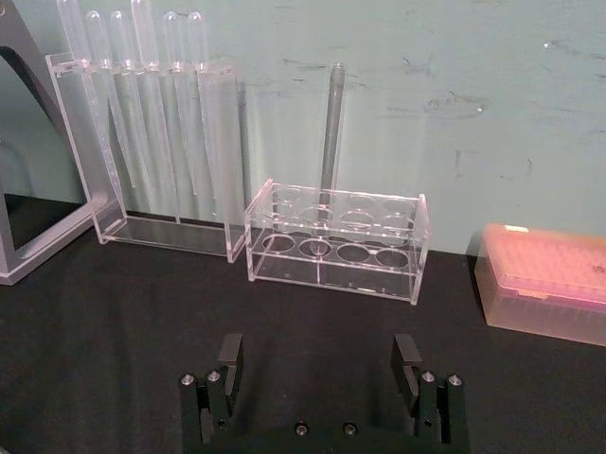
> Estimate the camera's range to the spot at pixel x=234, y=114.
Approximately 371 mm
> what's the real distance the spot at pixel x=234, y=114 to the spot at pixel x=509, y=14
Approximately 248 mm
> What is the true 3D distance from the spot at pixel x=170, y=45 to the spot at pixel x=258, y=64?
Approximately 79 mm
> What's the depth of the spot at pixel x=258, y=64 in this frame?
Approximately 347 mm
